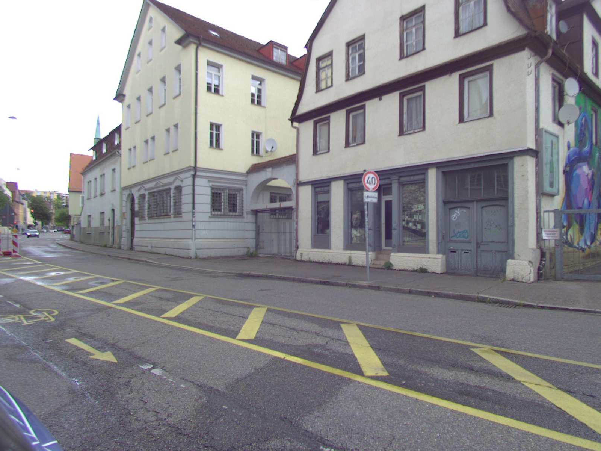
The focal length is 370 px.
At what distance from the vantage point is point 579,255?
12548mm

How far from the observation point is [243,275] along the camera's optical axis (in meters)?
13.5

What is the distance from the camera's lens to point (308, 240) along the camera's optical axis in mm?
17072

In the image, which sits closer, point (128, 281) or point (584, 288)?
point (584, 288)

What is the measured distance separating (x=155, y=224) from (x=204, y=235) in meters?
4.97

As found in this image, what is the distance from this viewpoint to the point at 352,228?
15.4 m

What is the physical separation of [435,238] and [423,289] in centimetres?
350

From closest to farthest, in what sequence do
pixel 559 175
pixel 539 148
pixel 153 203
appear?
1. pixel 539 148
2. pixel 559 175
3. pixel 153 203

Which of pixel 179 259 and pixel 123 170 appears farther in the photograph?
pixel 123 170

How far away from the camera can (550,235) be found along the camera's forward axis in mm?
10448

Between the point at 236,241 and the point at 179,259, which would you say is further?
the point at 236,241

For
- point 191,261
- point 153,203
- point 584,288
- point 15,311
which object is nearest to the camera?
point 15,311

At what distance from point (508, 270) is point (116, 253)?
75.1 feet

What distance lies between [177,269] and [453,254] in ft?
35.6

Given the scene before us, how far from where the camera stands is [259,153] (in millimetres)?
21786

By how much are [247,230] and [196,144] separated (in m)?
5.23

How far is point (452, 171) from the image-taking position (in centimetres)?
1208

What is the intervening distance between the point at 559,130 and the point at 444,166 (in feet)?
12.6

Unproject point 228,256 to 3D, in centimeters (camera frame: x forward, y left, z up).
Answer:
(2038, 385, -163)

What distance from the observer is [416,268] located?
1273cm

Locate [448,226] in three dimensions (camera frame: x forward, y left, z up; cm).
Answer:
(1226, -491, -2)

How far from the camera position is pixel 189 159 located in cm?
1918

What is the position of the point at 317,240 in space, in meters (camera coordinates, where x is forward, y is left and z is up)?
(16.64, -0.77, -0.65)
